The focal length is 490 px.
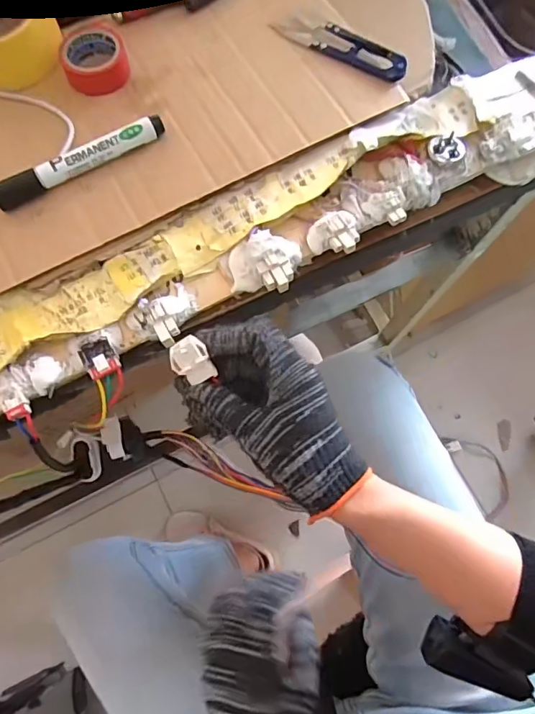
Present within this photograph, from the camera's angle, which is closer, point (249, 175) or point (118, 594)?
point (249, 175)

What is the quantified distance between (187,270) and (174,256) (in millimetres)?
13

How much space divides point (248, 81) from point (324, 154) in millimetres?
88

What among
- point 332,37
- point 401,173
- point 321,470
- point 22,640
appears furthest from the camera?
point 22,640

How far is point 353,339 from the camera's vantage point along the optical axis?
1.16m

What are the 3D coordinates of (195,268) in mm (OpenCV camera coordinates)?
(-52, -64, 350)

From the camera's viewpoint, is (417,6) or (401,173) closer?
(401,173)

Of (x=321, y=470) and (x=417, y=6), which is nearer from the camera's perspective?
(x=321, y=470)

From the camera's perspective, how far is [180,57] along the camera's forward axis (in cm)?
39.6

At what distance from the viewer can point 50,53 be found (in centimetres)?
38.1

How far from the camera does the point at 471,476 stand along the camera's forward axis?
1078 millimetres

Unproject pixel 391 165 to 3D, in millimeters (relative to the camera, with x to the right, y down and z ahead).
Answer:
(94, -145, 367)

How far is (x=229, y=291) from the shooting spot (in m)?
0.34

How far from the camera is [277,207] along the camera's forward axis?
355 mm

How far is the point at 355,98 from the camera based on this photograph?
1.241ft

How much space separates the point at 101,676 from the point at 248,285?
1.492 feet

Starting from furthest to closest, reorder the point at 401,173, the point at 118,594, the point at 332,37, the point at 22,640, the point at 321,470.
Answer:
the point at 22,640
the point at 118,594
the point at 332,37
the point at 401,173
the point at 321,470

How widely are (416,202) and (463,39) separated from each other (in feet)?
0.64

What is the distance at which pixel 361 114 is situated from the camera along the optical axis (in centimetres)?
37.3

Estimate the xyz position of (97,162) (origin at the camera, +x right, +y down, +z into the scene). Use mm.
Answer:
(-124, -141, 353)

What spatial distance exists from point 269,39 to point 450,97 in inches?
6.08

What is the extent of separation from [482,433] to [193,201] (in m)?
0.97

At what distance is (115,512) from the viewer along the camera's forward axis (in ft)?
3.38
